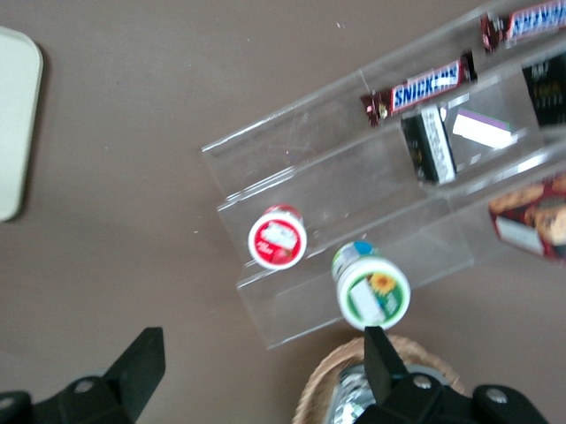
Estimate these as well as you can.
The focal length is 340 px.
Operator: From this vantage point, how far off is the surface at [37, 364], in centimetres? Reply in plain English.
Robot: Close to 53.8cm.
Operator: How far is the surface at [65, 293] from where the picture was taken, in centimetres? Reply in plain English.
Robot: Close to 52.0cm.
Operator: Estimate the distance from the camera to the surface at [199, 230]. Measure in centimetres. Reply in plain English.
Robot: Depth: 49.9cm.
Operator: how far away is the surface at [331, 49] from the camera in this shot
Measure in centimetres. Reply in plain English.
Robot: 45.8cm, roughly.
Operator: Tell me the distance between the camera and the surface at [109, 329]. Measure in centimetres. Reply in plain English.
Robot: 52.6cm or so.
Operator: What is the distance between the surface at [109, 329] and the surface at [65, 293], measured point to point, in centimetres? Reply in plain English.
Robot: The distance is about 8.6cm.
Operator: What is the depth value of the surface at [335, 349], in centimetres? Reply in plain English.
Robot: Somewhere near 49.6cm.
Operator: I'd like the distance from the camera to the surface at [329, 53]. Measure in centimetres. Reply in plain English.
Robot: Close to 45.9cm.
